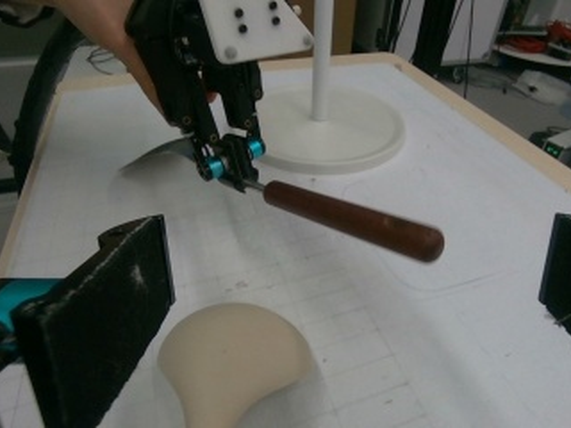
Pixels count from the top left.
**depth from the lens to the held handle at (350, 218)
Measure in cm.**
19.7 cm, roughly.

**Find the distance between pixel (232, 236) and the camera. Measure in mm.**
The depth is 329 mm.

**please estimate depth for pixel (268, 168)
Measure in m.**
Looks like 0.407 m.

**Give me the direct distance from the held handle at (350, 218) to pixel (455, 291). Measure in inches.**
5.4 in

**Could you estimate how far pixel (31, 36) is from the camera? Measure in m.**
I'd say 2.338 m.

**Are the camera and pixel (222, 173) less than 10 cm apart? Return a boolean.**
false

